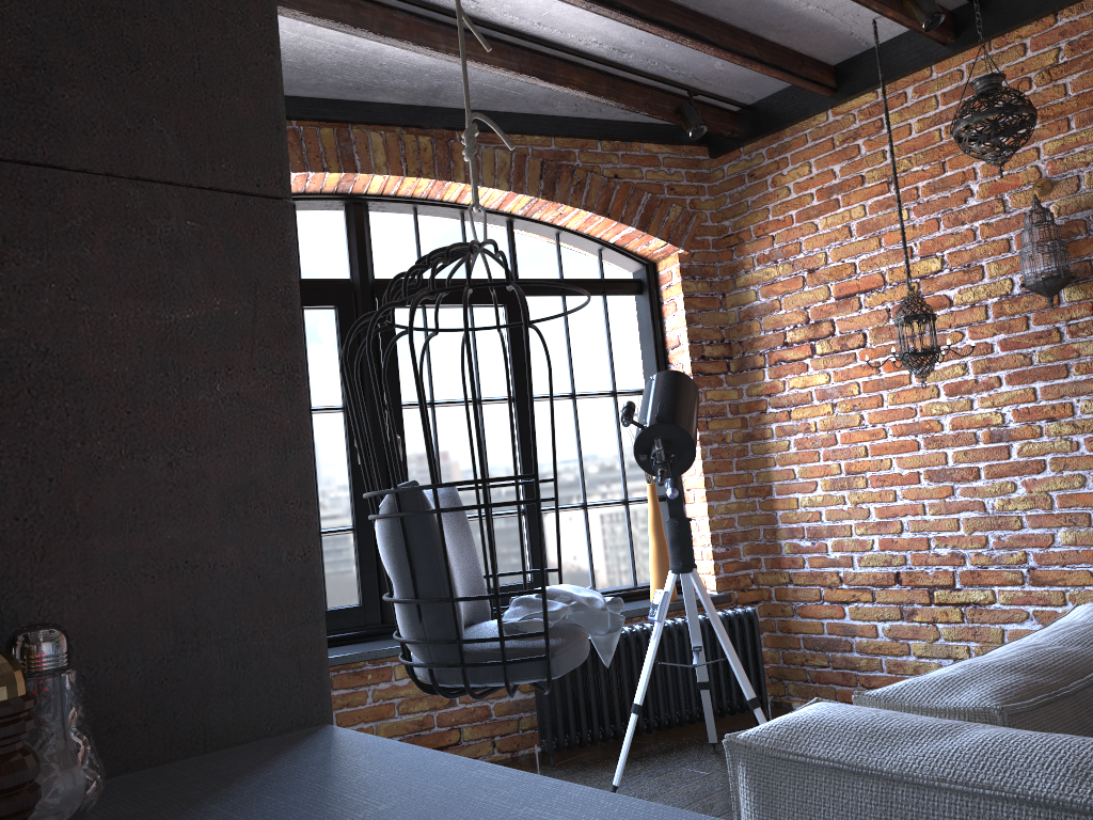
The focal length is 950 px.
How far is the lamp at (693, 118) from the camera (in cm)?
408.6
